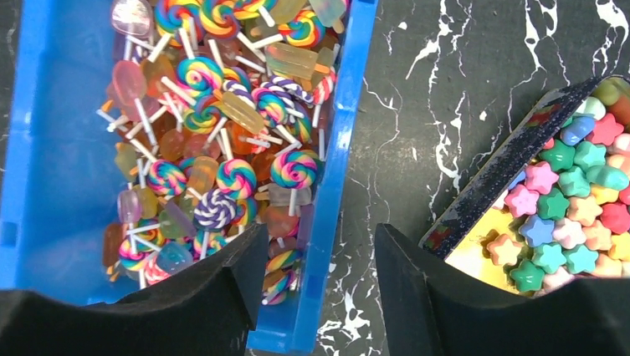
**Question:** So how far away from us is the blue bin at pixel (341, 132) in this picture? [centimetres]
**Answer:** 16.3 centimetres from the camera.

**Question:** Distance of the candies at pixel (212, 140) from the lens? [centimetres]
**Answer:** Roughly 22.4 centimetres from the viewpoint.

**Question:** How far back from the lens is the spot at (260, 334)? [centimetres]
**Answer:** It's 22.3 centimetres away.

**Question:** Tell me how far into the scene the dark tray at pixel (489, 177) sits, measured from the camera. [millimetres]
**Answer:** About 246 millimetres from the camera.

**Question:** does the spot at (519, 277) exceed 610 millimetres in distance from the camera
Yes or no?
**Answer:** no

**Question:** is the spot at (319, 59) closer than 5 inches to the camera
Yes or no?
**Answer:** no

